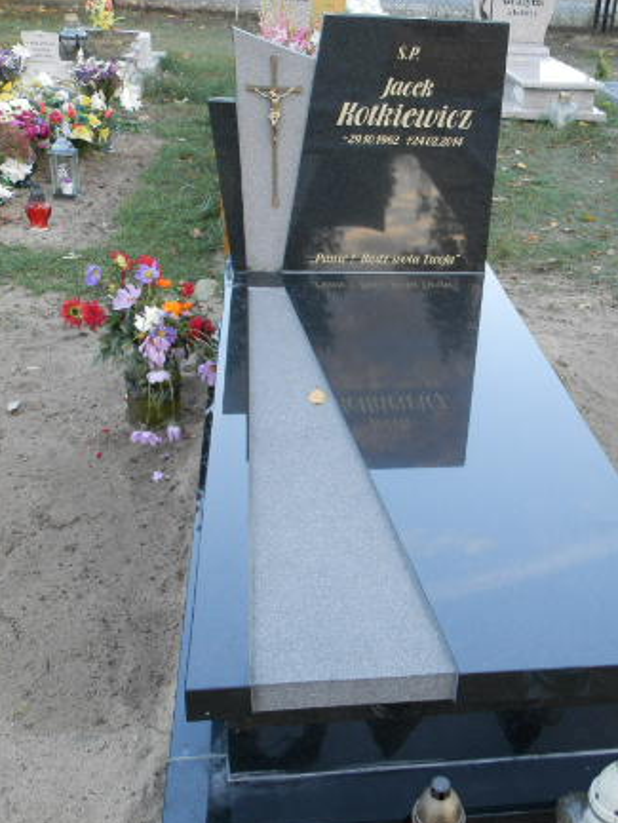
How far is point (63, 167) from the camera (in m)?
4.431
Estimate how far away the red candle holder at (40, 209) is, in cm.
387.4
